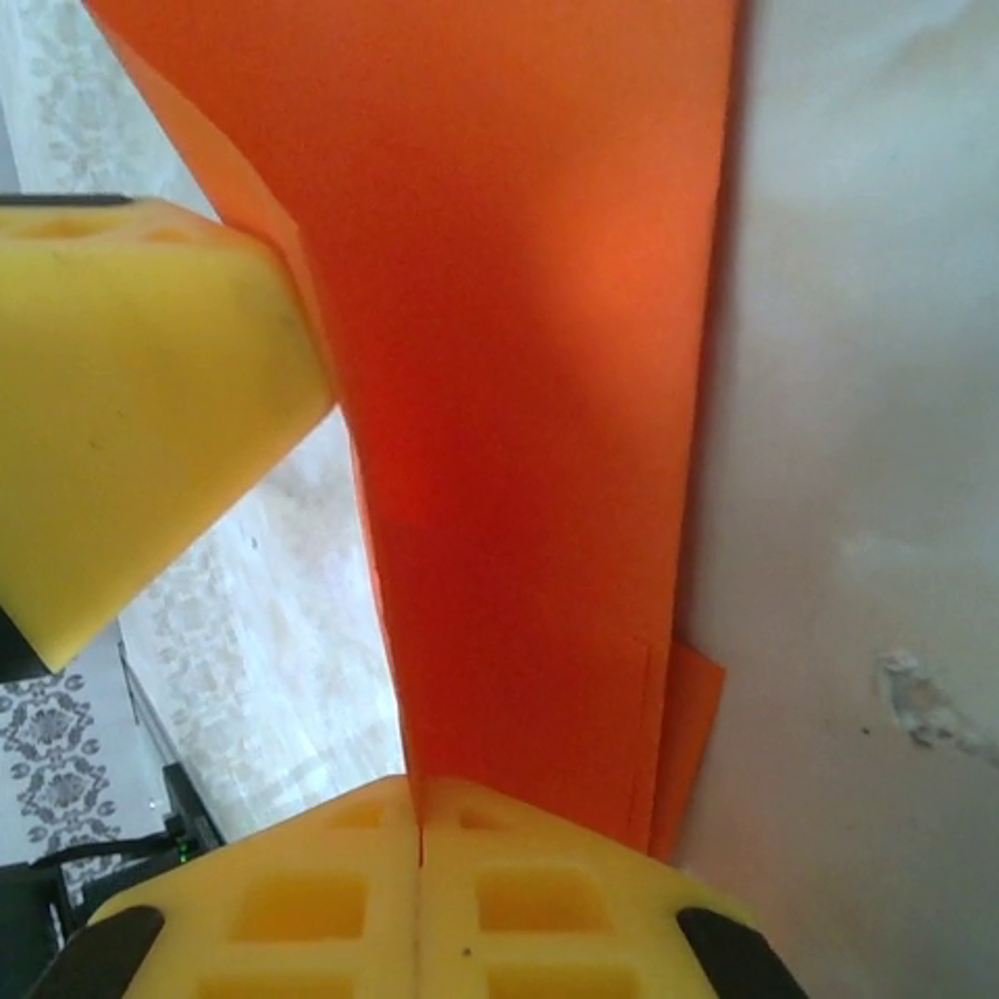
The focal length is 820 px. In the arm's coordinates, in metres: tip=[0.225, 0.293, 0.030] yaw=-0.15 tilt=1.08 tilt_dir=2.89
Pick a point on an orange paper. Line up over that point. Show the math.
Orange paper: pixel (483, 177)
Where the gripper would land: (576, 759)
Offset right in the image ≈ 0.002 m
Offset up in the image ≈ 0.067 m
Image right, in the arm's axes = (cos(yaw), sin(yaw)) = (cos(-0.15), sin(-0.15)) = (0.989, -0.149)
Image up, in the arm's axes = (-sin(yaw), cos(yaw)) = (0.149, 0.989)
Move = offset right × image right + offset up × image up = 0.002 × (0.989, -0.149) + 0.067 × (0.149, 0.989) = (0.012, 0.066) m
New position = tip + move = (0.225, 0.293) + (0.012, 0.066) = (0.237, 0.359) m
Distance to move = √(0.012² + 0.066²) = 0.067 m
Lined up before moving (within 0.02 m)? 0.067 ≥ 0.02, so no
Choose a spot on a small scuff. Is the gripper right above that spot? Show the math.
Small scuff: pixel (927, 712)
Where the gripper would land: (576, 759)
Offset right in the image ≈ 0.039 m
Offset up in the image ≈ 0.030 m
Image right, in the arm's axes = (cos(yaw), sin(yaw)) = (cos(-0.15), sin(-0.15)) = (0.989, -0.149)
Image up, in the arm's axes = (-sin(yaw), cos(yaw)) = (0.149, 0.989)
Move = offset right × image right + offset up × image up = 0.039 × (0.989, -0.149) + 0.030 × (0.149, 0.989) = (0.043, 0.024) m
New position = tip + move = (0.225, 0.293) + (0.043, 0.024) = (0.268, 0.317) m
Distance to move = √(0.043² + 0.024²) = 0.049 m
Lined up (within 0.02 m)? 0.049 ≥ 0.02, so no
